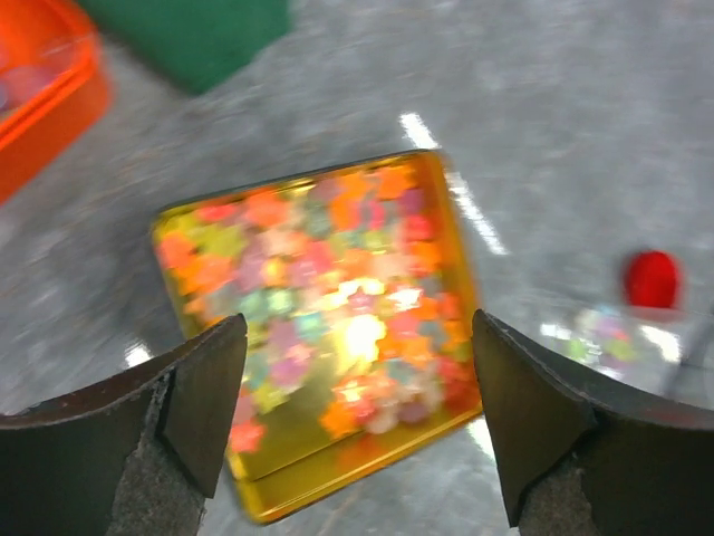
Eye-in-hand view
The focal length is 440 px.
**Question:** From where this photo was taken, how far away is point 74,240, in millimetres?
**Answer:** About 236 millimetres

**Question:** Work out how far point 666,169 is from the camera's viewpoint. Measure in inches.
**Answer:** About 16.5 inches

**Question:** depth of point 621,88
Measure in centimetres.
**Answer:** About 39.4 centimetres

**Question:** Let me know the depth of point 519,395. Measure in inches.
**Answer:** About 4.0 inches

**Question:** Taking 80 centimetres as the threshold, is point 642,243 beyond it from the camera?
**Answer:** Nope

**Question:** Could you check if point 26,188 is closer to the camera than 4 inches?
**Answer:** Nope

